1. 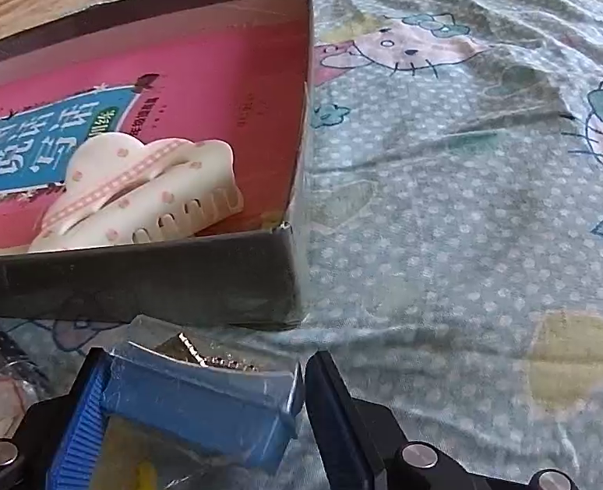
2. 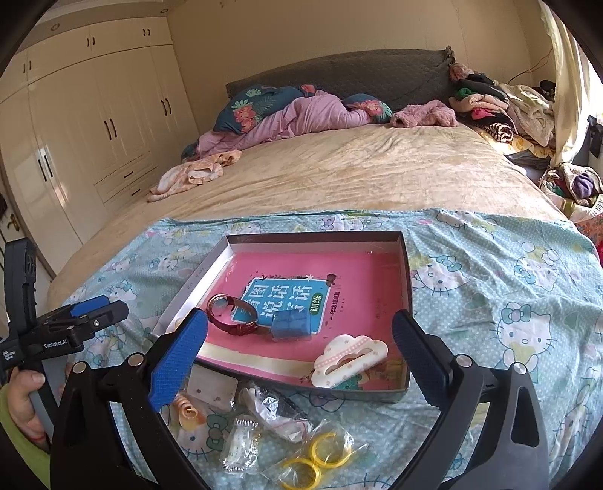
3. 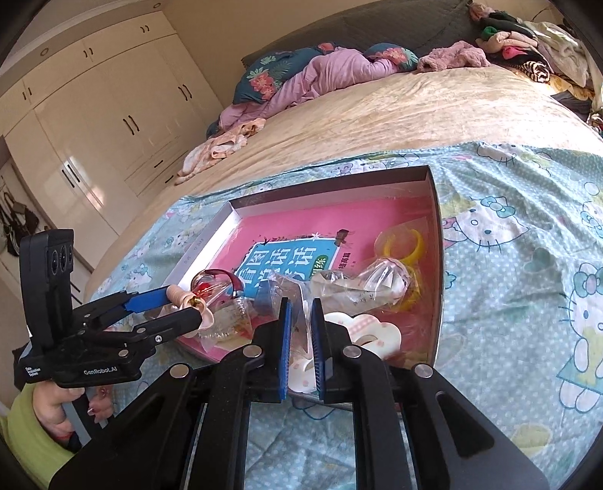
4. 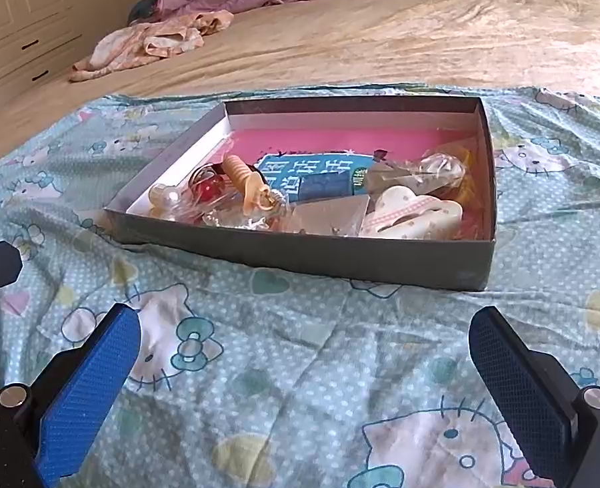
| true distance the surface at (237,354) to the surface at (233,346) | 0.3 in |
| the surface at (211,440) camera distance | 7.8 in |
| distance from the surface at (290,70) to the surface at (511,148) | 16.6 in |
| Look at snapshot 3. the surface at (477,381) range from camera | 3.7 in |
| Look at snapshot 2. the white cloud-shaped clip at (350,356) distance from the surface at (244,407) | 4.4 in |
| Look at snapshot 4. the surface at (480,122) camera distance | 14.2 in |
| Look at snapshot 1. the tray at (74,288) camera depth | 5.1 in |
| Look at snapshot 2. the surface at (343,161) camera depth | 28.9 in |
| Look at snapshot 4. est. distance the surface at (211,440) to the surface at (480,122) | 13.9 in |
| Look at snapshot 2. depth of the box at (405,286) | 9.7 in |
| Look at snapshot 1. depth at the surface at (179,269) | 4.8 in |
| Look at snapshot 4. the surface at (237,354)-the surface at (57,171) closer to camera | the surface at (237,354) |
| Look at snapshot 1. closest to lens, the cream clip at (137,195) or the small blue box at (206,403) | the small blue box |
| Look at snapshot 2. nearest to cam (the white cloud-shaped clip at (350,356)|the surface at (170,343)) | the surface at (170,343) |
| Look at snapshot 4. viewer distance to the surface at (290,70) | 25.4 in |
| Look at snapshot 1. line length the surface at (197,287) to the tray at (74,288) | 1.5 in |
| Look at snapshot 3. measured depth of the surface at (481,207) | 7.2 in |
